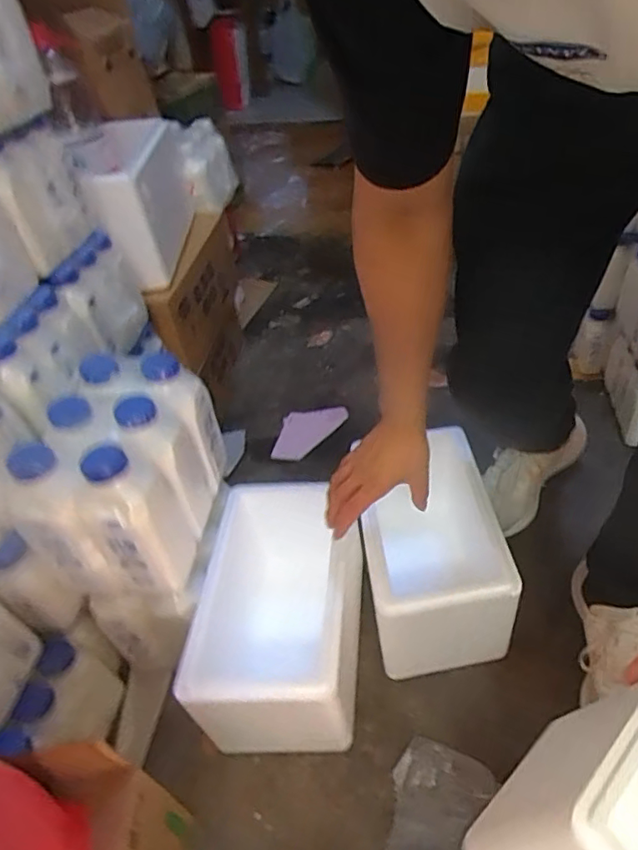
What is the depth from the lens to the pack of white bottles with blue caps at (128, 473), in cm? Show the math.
Edges: (113, 355), (113, 592)
Actual size across the line of sight ≈ 27.1 cm
Size in pixels = 592 − 355 = 237 px
Focal length ≈ 550 px
Depth = focal length × actual size ÷ size in pixels = 550 × 27.1 ÷ 237 = 62.9 cm
